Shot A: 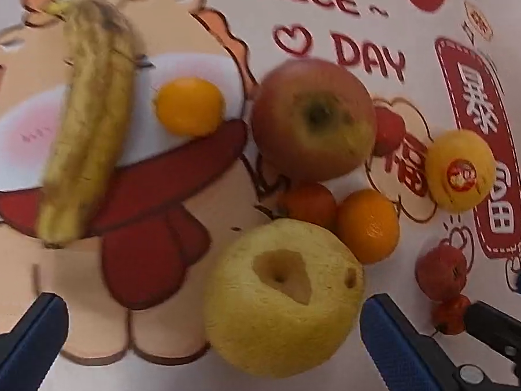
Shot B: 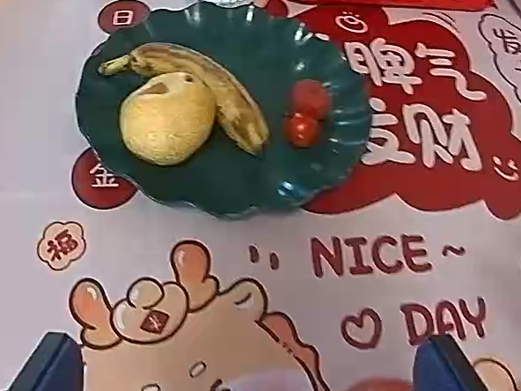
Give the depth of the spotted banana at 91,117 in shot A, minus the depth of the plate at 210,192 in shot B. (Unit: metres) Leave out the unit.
-0.241
